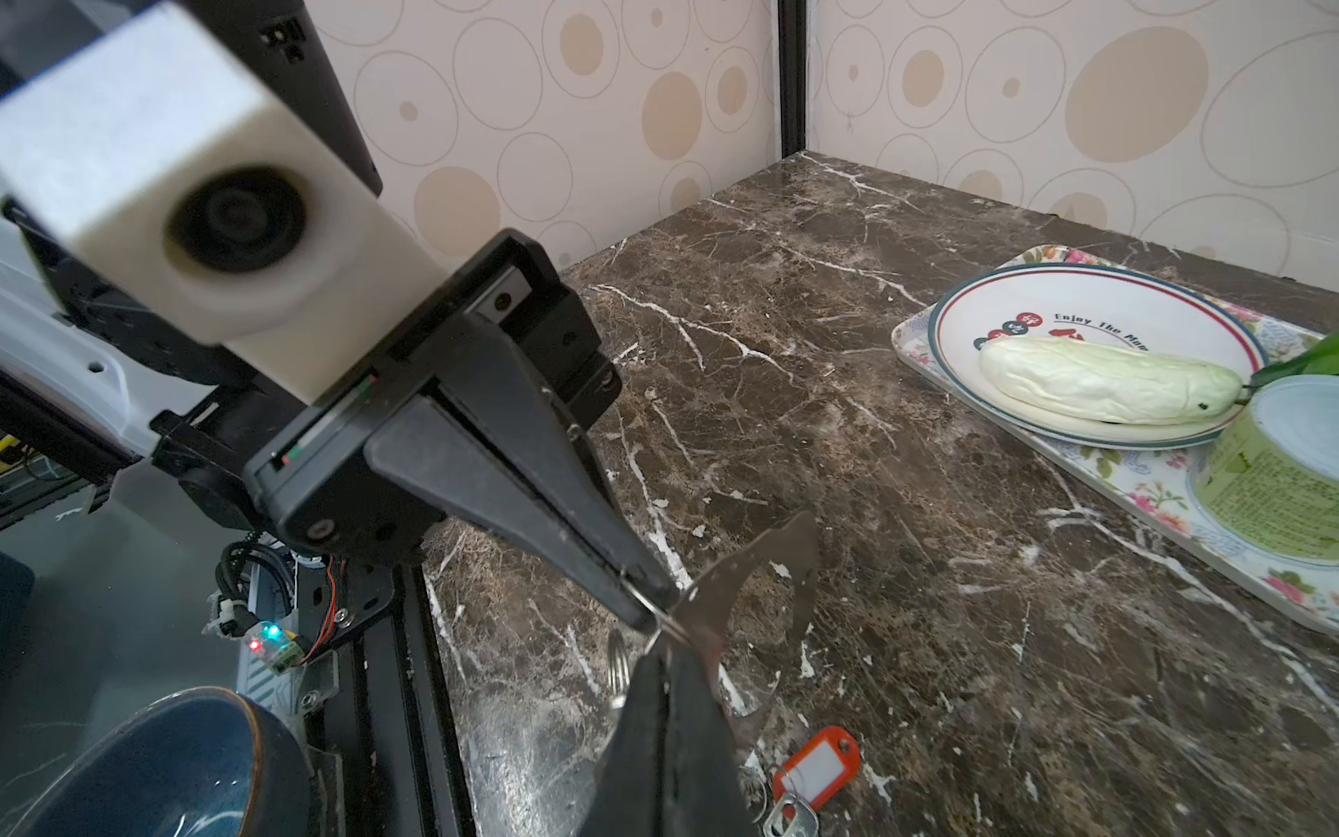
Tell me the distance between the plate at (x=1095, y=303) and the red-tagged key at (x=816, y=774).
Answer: 0.411 metres
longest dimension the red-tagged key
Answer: 0.039 metres
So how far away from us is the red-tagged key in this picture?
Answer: 0.235 metres
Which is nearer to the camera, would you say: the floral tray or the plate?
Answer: The floral tray
